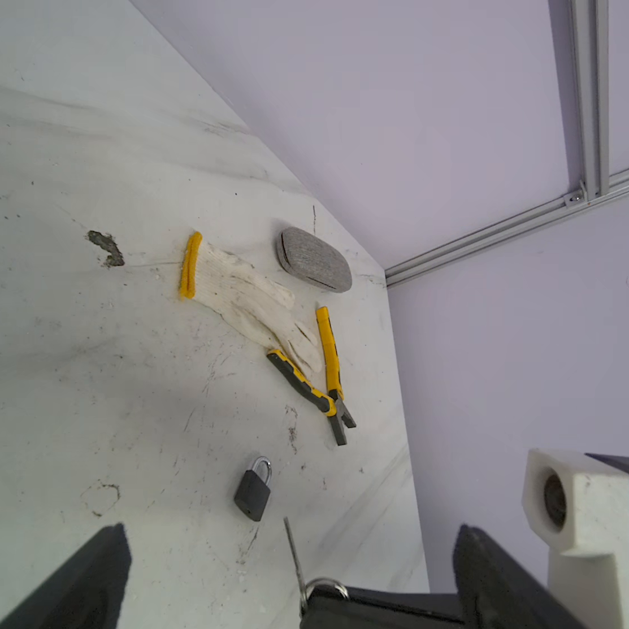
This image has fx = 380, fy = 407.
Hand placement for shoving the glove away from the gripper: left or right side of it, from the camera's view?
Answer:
right
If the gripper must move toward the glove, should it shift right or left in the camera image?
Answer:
left
